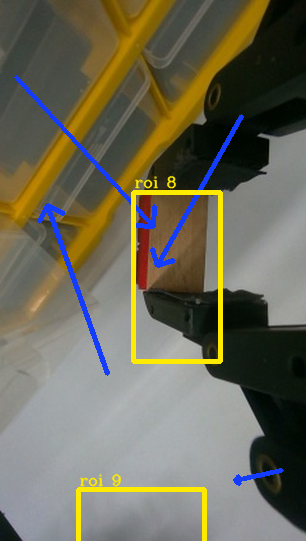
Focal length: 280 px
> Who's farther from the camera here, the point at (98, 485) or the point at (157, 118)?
the point at (98, 485)
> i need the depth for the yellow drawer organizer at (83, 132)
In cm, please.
~16.6 centimetres
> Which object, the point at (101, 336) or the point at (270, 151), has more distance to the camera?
the point at (101, 336)
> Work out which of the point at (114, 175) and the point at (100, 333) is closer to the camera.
the point at (114, 175)
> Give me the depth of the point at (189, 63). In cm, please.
~20.7 centimetres
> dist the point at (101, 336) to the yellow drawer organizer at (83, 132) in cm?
~20.6 centimetres
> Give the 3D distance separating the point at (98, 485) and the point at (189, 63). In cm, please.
~42.6 centimetres
